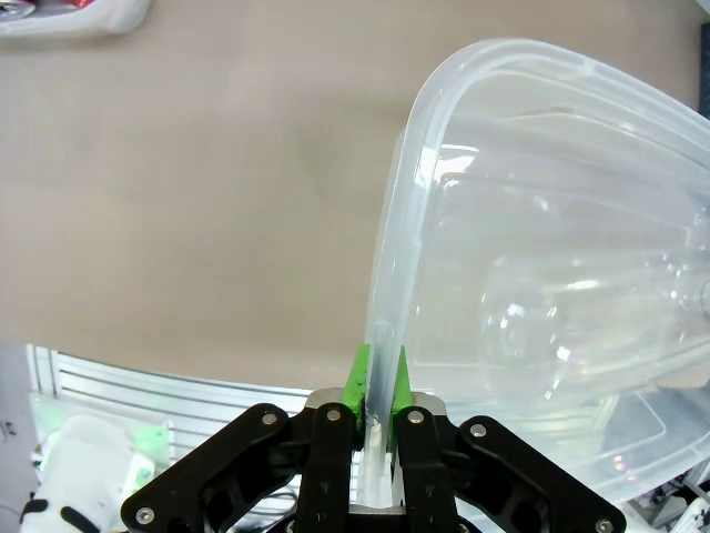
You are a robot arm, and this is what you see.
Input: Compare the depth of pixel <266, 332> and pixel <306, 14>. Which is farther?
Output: pixel <266, 332>
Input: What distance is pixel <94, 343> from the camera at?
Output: ~321 mm
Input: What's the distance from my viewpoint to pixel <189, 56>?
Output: ~271 mm
